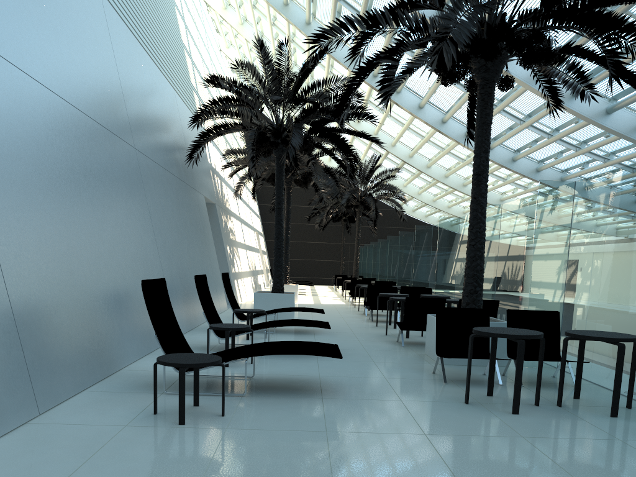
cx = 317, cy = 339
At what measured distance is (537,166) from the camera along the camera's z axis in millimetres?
19340

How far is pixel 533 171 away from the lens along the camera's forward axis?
19.4 meters

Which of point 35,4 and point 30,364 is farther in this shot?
point 35,4

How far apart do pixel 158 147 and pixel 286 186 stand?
8.71m

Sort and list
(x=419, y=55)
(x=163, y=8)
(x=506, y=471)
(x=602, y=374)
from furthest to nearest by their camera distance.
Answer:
(x=163, y=8) > (x=419, y=55) > (x=602, y=374) > (x=506, y=471)

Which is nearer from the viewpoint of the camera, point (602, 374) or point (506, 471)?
point (506, 471)

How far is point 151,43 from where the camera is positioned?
1203 cm

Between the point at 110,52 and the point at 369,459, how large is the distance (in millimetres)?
8266

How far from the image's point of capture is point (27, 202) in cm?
511

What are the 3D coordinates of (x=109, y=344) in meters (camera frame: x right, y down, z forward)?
(-2.48, 0.06, 6.43)

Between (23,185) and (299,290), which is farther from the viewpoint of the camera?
(299,290)

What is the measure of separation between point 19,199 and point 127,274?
8.54 feet

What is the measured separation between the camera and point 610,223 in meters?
6.63

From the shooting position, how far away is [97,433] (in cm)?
420

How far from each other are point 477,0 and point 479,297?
153 inches

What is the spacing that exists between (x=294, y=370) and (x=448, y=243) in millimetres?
7634

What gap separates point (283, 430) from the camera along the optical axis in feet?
14.7

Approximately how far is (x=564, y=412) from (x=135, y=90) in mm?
9037

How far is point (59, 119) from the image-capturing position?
6206mm

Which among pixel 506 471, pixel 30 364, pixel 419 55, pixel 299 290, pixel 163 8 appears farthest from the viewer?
pixel 299 290

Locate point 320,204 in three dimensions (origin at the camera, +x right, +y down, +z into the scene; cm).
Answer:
(10, -640, 2575)

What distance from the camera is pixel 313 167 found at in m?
17.6

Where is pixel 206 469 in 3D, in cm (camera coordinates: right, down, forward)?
(-74, 86, 357)
